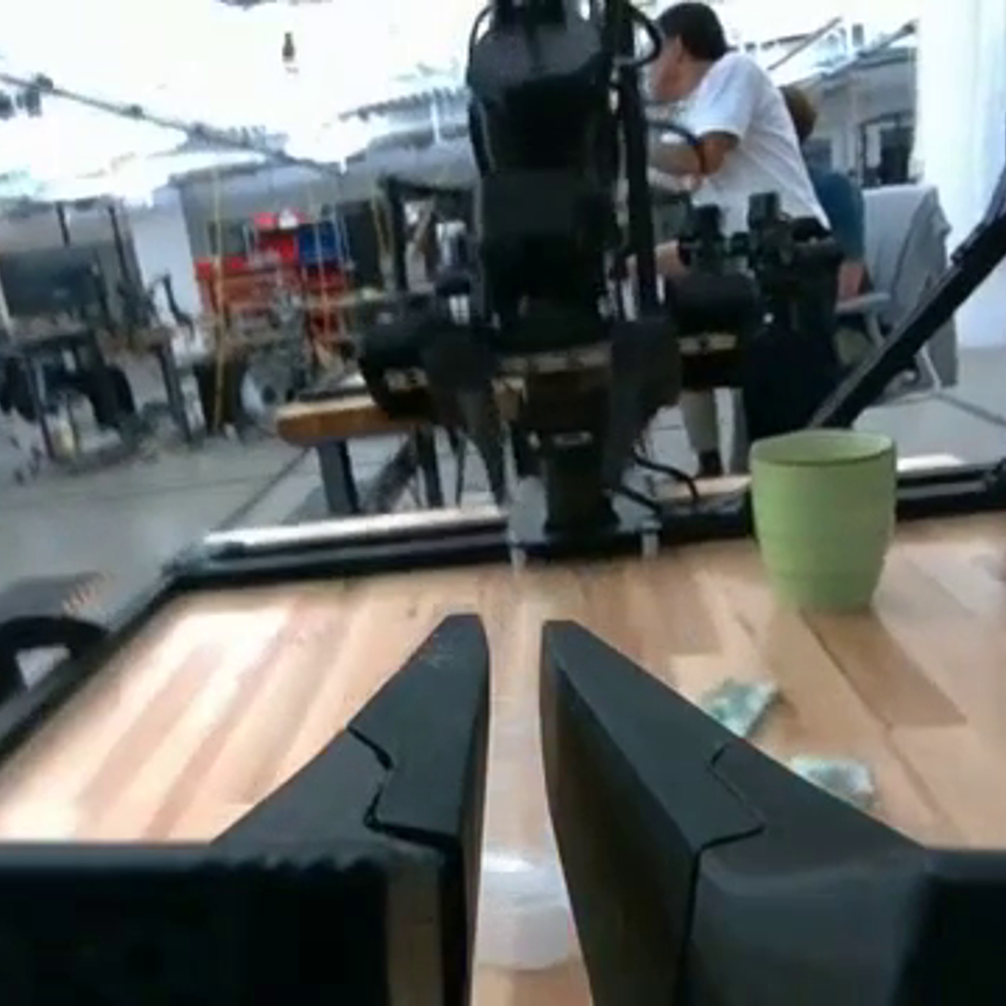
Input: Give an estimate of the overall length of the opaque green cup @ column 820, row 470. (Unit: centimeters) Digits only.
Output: 11.8
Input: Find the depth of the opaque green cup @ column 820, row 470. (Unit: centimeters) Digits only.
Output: 55.6
